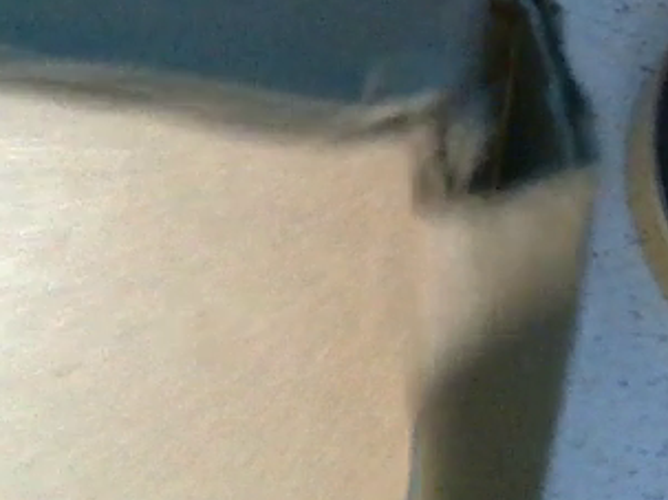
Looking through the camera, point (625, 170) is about 27 cm away.
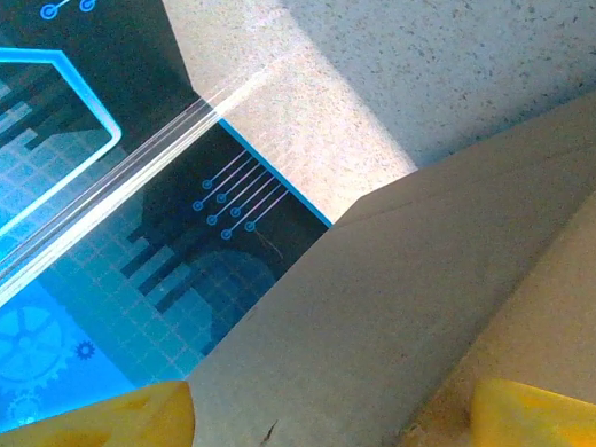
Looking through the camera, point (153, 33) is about 62 cm away.
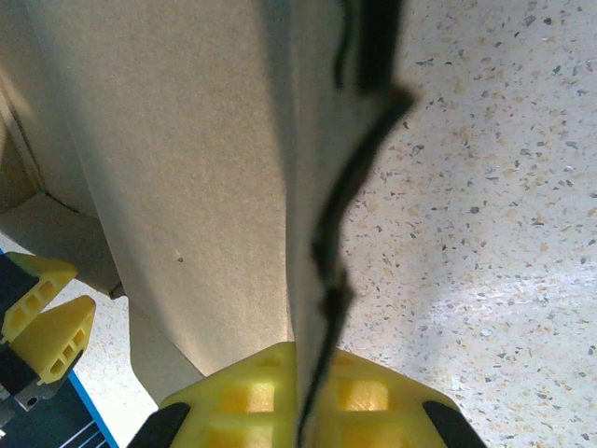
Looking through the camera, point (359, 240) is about 20 cm away.
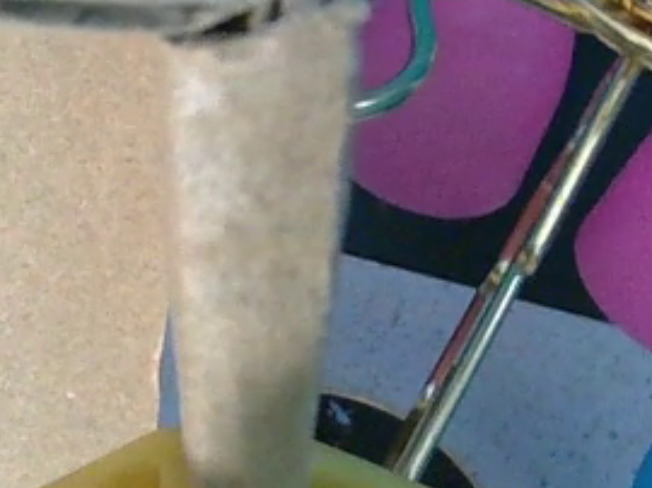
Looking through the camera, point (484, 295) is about 24 cm away.
